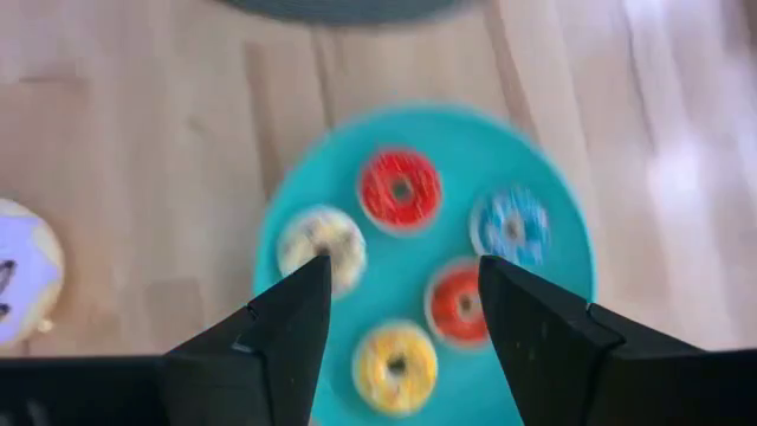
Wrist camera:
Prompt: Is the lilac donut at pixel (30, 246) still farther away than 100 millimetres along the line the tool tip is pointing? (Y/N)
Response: N

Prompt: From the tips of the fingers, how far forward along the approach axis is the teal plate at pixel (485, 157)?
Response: The teal plate: 135 millimetres.

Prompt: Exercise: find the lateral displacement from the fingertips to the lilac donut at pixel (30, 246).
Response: For the lilac donut at pixel (30, 246): 179 millimetres to the left.

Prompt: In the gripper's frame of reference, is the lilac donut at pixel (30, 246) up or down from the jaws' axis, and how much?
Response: The up/down offset of the lilac donut at pixel (30, 246) from the tool axis, in the gripper's frame, is 26 millimetres down.

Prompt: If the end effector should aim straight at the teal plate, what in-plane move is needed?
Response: Move 56 millimetres to the right and 4 millimetres up to align with the teal plate.

